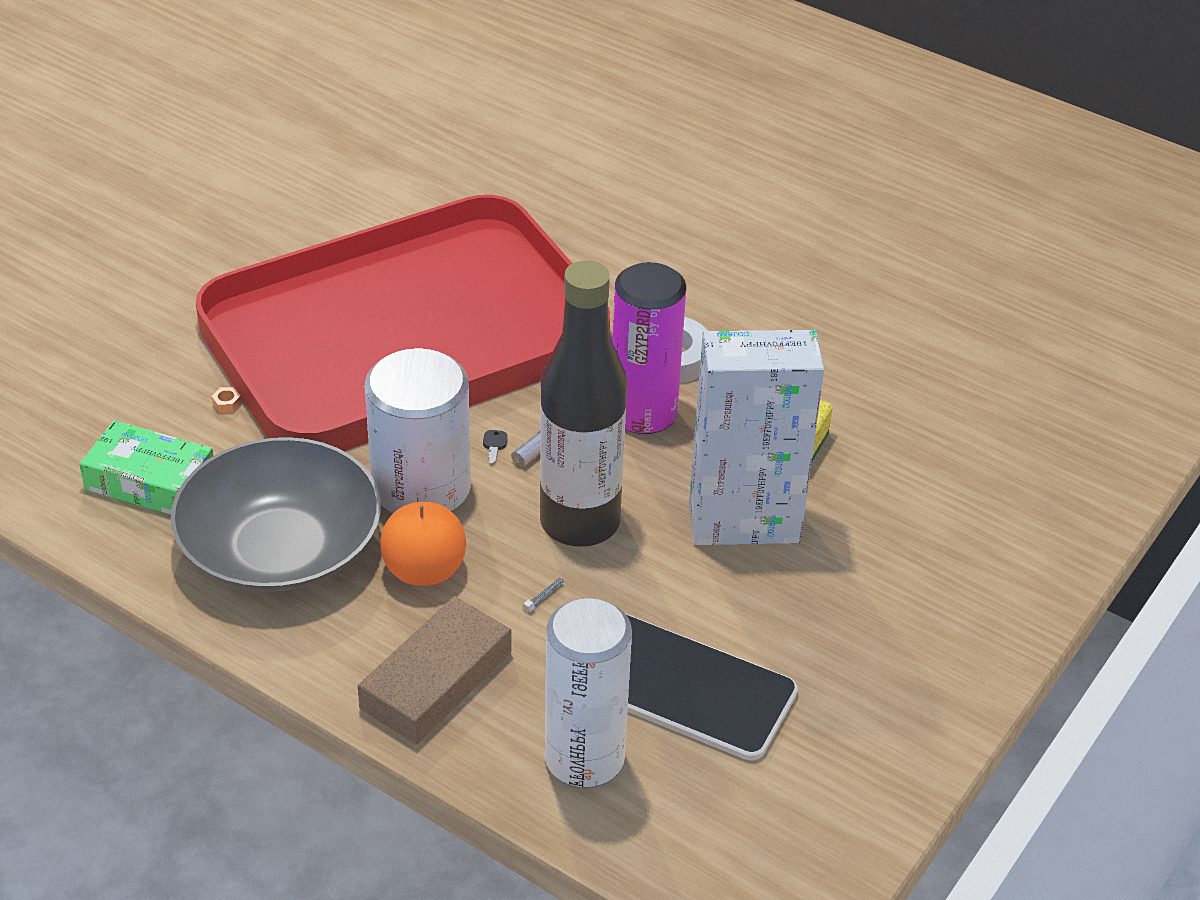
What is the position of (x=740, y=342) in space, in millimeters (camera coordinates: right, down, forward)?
(96, -74, 1413)

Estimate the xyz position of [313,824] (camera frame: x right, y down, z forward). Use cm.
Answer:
(-28.6, 37.3, 205.2)

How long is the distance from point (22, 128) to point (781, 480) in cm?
82.5

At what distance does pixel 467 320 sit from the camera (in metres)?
1.682

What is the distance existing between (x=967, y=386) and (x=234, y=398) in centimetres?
57.9

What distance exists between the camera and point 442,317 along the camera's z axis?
1.684m

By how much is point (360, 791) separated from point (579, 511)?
71.1 centimetres

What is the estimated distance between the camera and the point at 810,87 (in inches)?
76.58

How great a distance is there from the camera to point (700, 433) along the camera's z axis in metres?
1.448

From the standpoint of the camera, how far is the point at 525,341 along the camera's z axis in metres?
1.665

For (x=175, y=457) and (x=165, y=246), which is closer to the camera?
(x=175, y=457)

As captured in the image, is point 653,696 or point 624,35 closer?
point 653,696

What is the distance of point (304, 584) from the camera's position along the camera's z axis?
1431 millimetres

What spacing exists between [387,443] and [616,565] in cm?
18.8

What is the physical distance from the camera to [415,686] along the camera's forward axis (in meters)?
1.373

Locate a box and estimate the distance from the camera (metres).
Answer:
[434, 669], 1.384 metres

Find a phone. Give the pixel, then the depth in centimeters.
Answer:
[705, 691], 140.0 centimeters

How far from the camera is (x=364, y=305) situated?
1692 millimetres

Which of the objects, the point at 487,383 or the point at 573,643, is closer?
the point at 573,643
